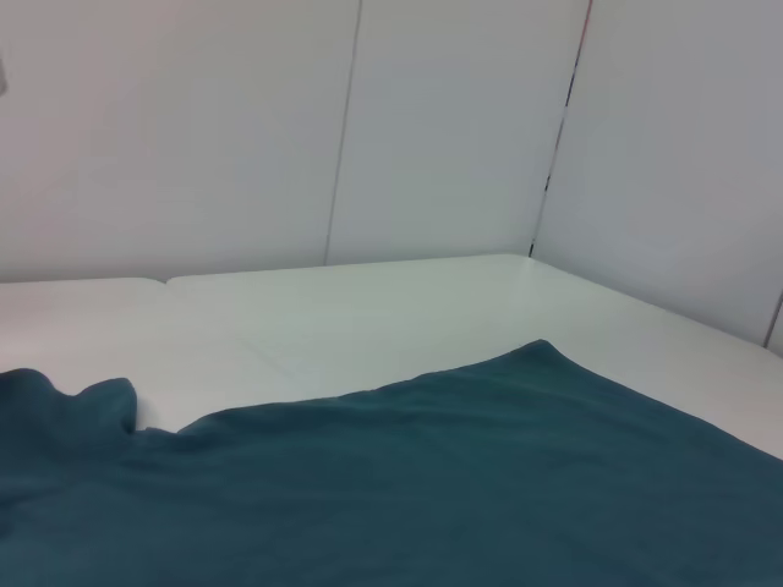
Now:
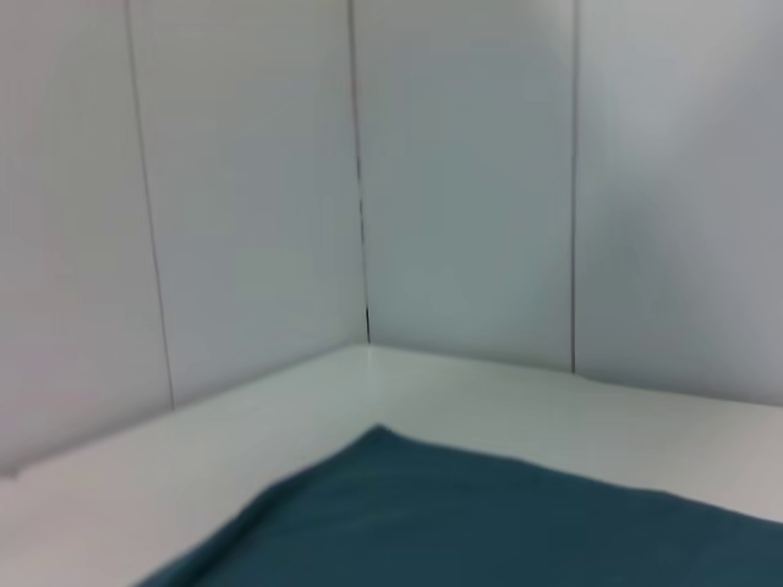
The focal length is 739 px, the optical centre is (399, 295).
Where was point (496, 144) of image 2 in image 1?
[755, 65]
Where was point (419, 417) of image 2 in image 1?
[584, 346]
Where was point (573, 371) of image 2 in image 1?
[765, 345]
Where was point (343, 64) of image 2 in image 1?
out of view
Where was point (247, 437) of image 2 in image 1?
[398, 314]
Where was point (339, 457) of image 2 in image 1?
[496, 362]
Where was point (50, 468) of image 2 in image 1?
[201, 288]
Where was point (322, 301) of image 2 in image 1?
[495, 199]
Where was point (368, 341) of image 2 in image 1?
[528, 256]
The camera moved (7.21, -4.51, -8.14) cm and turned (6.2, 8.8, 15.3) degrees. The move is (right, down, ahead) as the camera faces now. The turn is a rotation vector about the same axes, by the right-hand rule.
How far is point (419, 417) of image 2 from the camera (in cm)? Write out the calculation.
Same point in image 1: (584, 346)
Lens distortion: small
Corrected for the turn = (584, 346) rotated by (-6.2, -8.8, -15.3) degrees = (487, 389)
Parallax in x = 487 - 419 = 68 px
Pixels from centre = 487 - 399 = 88 px
Depth = (focal length · move right - pixels from centre · move ahead) / parallax = (739 · 7.21 - 88 · (-8.14)) / 68 = (5328.19 - (-716.32)) / 68 = 6044.51 / 68 = 88.9 cm
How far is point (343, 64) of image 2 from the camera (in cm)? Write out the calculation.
Same point in image 1: out of view, so can't triangulate
Estimated depth ≈ 117.7 cm
